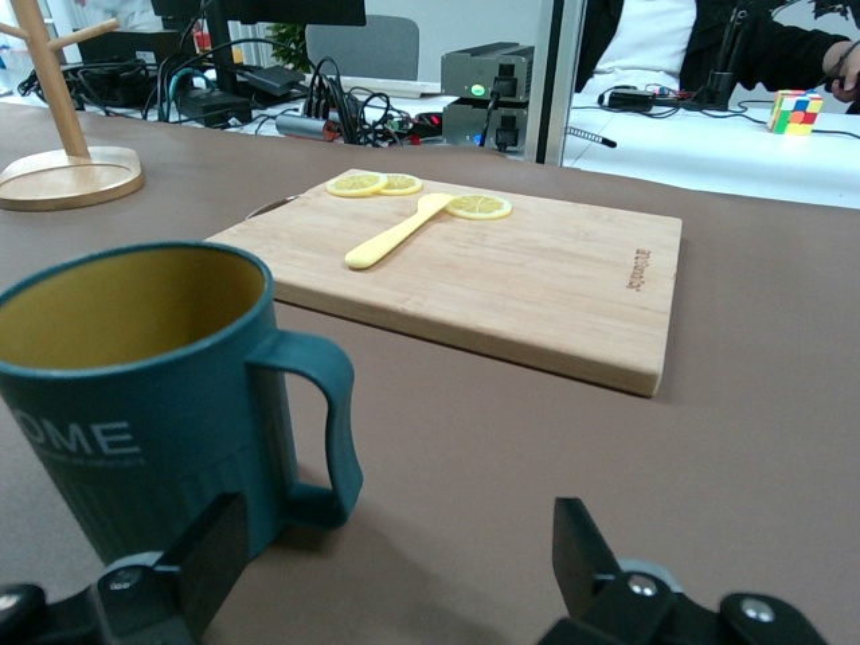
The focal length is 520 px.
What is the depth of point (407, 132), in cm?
75.9
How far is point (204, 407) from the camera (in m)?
0.14
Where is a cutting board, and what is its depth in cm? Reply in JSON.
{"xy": [559, 288], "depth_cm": 33.3}
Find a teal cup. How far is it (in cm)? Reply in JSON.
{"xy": [144, 444], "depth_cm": 13.9}
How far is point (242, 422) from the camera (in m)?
0.16
